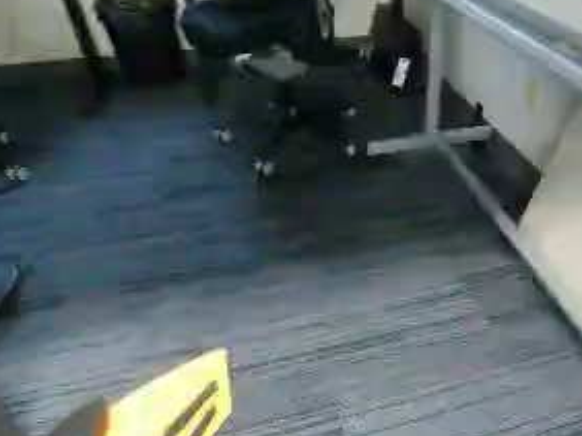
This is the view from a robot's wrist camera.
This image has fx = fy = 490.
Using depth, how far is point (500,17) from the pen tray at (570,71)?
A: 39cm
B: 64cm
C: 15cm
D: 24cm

A

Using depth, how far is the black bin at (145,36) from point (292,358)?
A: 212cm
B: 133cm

A

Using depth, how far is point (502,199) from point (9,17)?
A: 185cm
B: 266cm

B

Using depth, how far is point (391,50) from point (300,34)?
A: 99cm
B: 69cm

A

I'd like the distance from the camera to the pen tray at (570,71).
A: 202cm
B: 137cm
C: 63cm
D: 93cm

D

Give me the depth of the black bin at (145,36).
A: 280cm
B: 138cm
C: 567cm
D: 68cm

A

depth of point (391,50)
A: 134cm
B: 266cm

B

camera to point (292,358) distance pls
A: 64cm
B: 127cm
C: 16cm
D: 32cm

B

